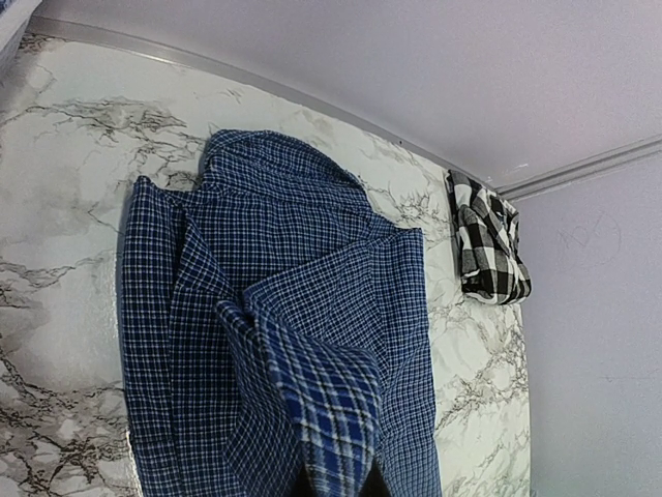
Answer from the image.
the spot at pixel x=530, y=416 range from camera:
25.8 inches
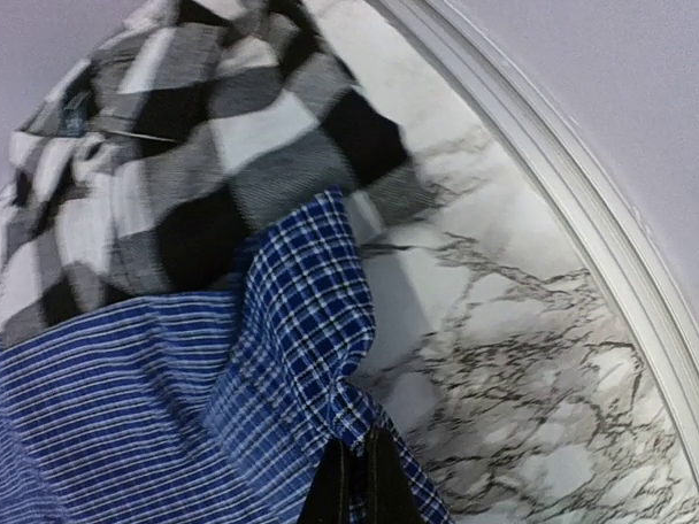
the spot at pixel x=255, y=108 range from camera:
7.6 inches
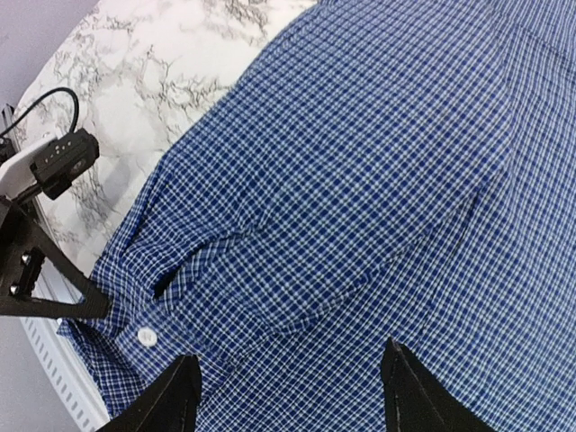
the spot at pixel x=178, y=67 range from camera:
10.6 inches
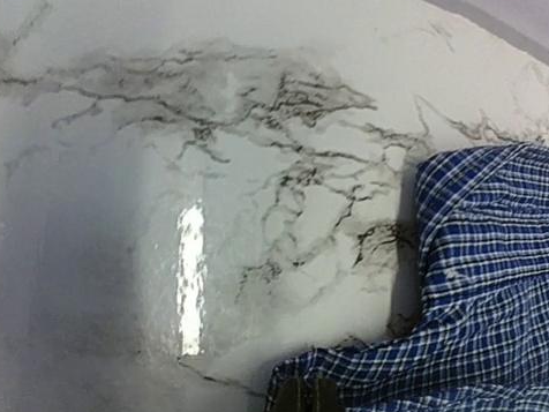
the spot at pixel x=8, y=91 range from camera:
3.8 inches
